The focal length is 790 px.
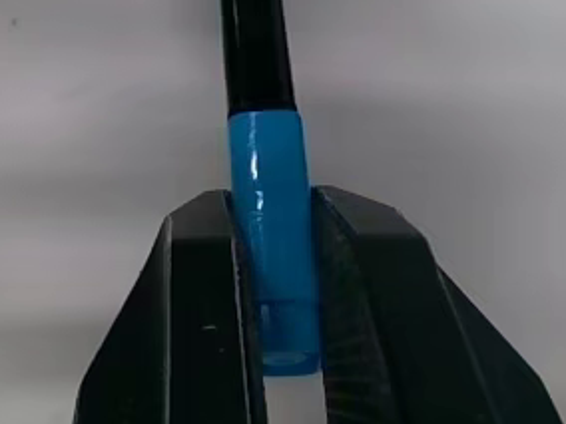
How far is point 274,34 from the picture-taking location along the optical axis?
111mm

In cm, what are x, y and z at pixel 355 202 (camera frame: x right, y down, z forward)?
(0.8, -0.1, 9.2)

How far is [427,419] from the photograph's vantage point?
64 mm

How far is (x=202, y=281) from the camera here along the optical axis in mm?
73

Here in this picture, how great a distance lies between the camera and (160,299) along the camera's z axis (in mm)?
73

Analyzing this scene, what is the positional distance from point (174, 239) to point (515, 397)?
0.03m

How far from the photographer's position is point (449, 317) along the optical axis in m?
0.07

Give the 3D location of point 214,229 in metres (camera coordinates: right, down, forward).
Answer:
(-0.007, 0.002, 0.082)

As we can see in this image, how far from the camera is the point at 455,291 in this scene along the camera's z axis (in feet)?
0.24

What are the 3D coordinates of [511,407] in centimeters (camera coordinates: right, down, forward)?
(1.8, 1.6, 6.7)

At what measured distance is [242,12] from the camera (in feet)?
0.37

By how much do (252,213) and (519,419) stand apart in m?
0.04

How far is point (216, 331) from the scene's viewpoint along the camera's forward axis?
0.07 m

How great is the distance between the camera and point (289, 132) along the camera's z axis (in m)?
0.10
